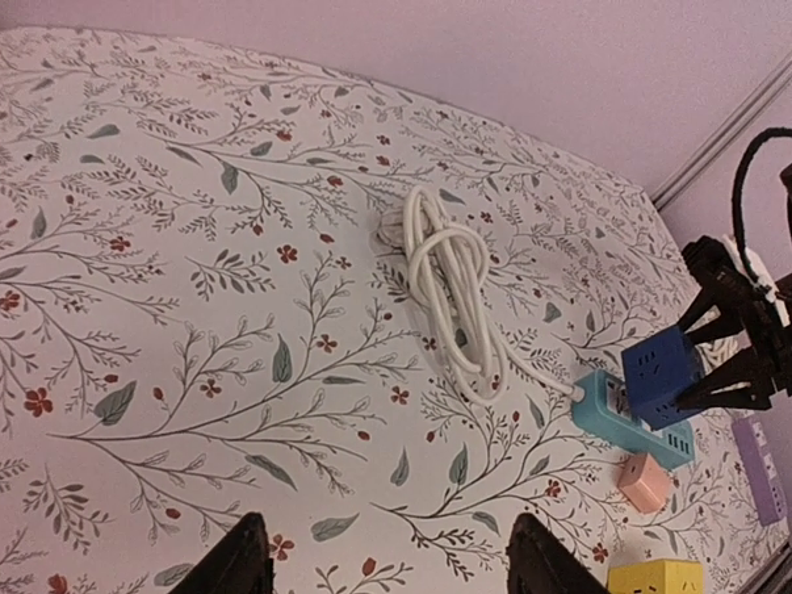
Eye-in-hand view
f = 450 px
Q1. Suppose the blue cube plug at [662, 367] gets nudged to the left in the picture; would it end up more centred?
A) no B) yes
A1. B) yes

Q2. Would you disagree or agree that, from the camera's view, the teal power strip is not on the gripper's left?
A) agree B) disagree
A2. A) agree

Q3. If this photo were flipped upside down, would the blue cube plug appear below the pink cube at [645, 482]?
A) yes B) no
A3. A) yes

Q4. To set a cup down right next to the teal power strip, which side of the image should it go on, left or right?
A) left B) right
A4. B) right

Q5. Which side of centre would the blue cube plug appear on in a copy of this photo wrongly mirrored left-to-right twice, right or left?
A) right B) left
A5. A) right

